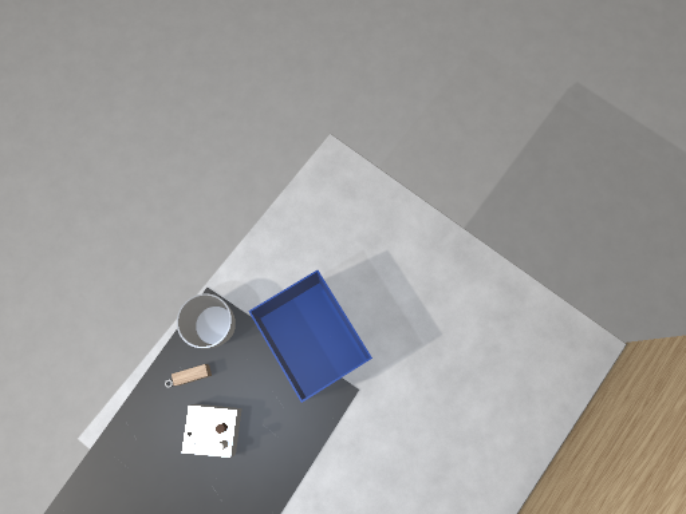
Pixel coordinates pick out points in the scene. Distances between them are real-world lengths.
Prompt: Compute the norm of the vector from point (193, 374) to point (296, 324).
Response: 20.0 cm

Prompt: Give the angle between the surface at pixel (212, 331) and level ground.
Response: 0 deg

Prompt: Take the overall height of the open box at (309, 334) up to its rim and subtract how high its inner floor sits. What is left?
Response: 11.0 cm

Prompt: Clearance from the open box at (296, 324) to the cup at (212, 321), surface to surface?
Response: 3.4 cm

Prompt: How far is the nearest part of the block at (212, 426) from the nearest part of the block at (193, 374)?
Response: 3.9 cm

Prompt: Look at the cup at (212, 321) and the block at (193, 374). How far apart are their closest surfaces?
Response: 2.9 cm

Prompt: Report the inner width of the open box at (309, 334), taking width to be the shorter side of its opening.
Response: 12.8 cm

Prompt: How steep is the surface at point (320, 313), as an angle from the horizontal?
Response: 0 deg

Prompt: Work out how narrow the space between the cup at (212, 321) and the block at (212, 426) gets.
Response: 9.8 cm

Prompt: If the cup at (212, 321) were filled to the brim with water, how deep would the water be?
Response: 8.3 cm

